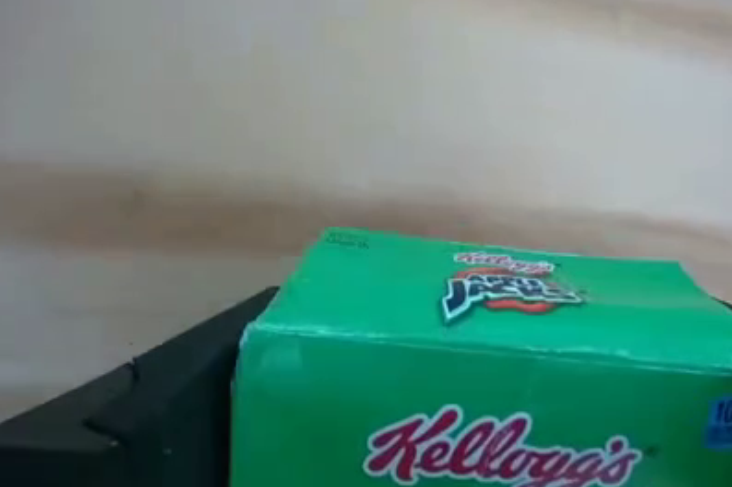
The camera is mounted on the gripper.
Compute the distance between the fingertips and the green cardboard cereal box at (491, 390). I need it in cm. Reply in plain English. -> Straight-line range from the fingertips to the green cardboard cereal box at (491, 390): 3.5 cm.
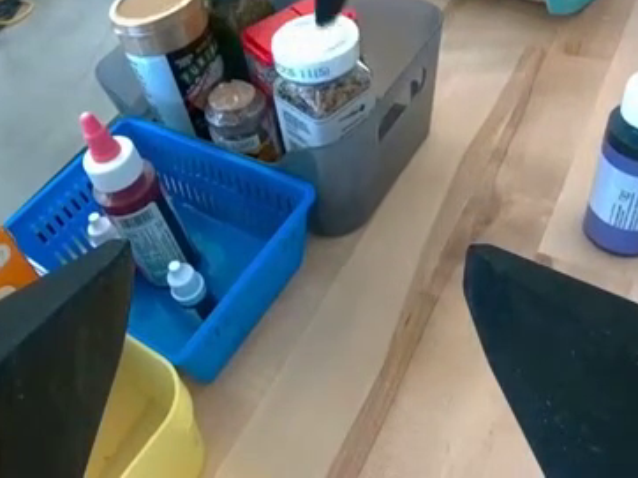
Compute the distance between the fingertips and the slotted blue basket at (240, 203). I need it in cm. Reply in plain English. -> Straight-line range from the fingertips to the slotted blue basket at (240, 203): 22.9 cm.
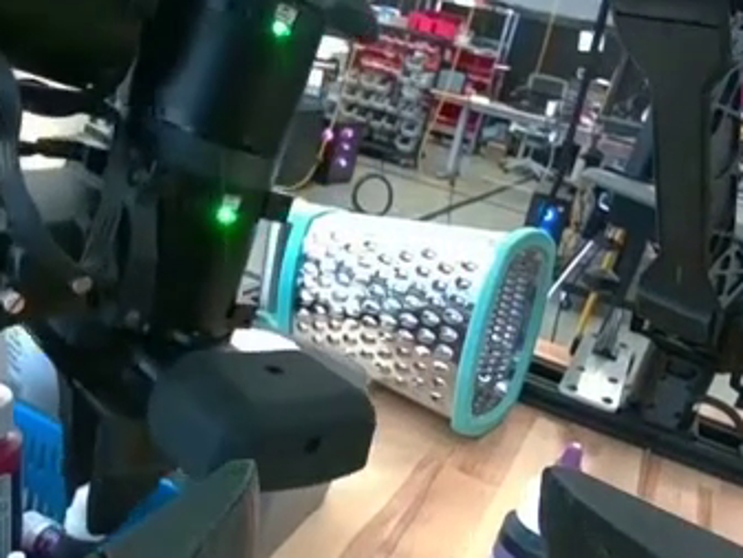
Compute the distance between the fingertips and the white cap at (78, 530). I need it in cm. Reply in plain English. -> Straight-line range from the fingertips to the white cap at (78, 530): 20.5 cm.
